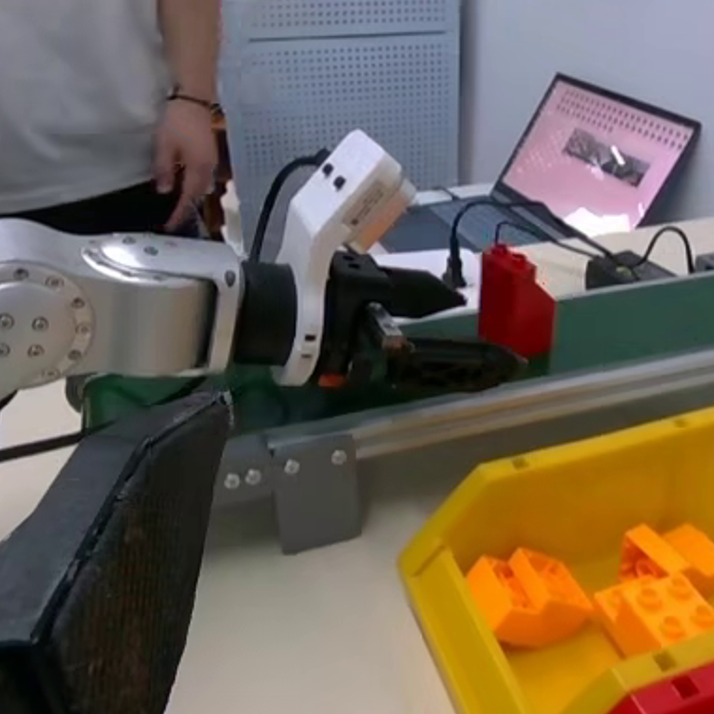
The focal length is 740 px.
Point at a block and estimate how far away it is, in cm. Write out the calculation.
Pixel: (645, 613)
Edge pixels: (604, 627), (700, 595)
Size in the image = √((700 − 604)² + (627 − 595)²) = 101 px
True size ≈ 4.5 cm
Distance = focal length × true size ÷ size in the image = 740 × 4.5 ÷ 101 = 33.0 cm
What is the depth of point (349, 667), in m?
0.34
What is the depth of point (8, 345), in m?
0.29
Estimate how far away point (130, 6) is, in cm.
83.9
